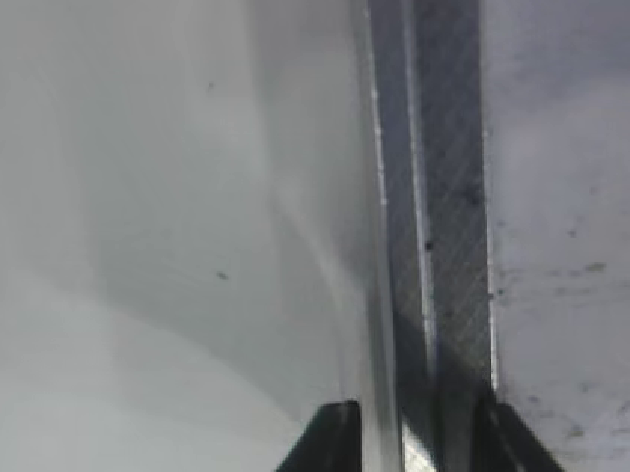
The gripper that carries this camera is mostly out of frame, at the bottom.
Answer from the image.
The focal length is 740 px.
Q1. How far forward, along the gripper's axis, is the frame rail at (448,225) from the tips of the jaws?
A1. About 0.3 inches

Q2. How much should the claw move across and up or down to aim at the frame rail at (448,225)?
A2. 0.2 inches right, then 1.5 inches up

